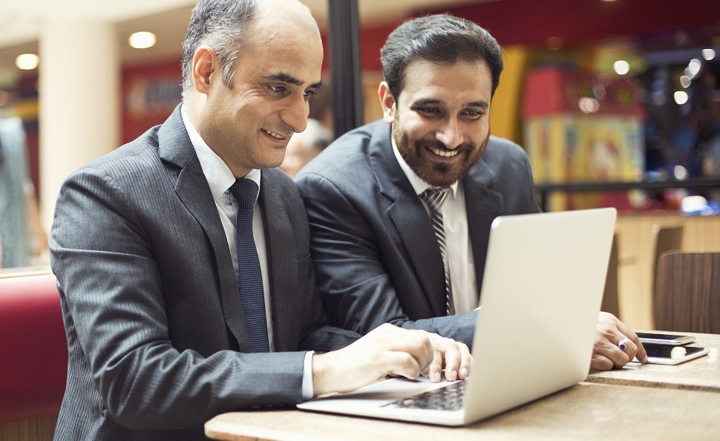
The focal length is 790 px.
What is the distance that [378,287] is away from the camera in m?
1.78

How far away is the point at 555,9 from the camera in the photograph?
19.7ft

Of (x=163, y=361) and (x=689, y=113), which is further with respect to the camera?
(x=689, y=113)

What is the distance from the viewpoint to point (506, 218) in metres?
0.93

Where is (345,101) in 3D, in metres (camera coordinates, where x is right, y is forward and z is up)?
(-0.06, 3.06, 0.46)

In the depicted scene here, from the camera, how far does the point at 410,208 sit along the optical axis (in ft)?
6.28

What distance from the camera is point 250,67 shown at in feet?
4.77

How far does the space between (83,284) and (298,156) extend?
342 cm

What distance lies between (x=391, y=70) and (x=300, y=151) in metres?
2.66

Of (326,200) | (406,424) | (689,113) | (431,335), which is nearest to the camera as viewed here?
(406,424)

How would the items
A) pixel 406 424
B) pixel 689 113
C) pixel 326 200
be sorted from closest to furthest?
pixel 406 424 < pixel 326 200 < pixel 689 113

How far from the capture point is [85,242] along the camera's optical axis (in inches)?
48.9

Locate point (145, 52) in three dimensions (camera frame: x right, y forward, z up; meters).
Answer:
(-1.86, 6.83, 1.45)

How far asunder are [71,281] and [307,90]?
22.8 inches

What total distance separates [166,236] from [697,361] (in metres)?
0.97

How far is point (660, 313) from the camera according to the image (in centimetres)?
216

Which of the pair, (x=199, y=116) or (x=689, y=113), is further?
(x=689, y=113)

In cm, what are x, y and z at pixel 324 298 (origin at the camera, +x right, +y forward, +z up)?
(-8, 180, -18)

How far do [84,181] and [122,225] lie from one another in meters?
0.11

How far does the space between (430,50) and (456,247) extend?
1.62 feet

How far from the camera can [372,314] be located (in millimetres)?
1737

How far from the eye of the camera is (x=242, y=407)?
1.13m

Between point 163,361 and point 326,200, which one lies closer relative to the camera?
point 163,361
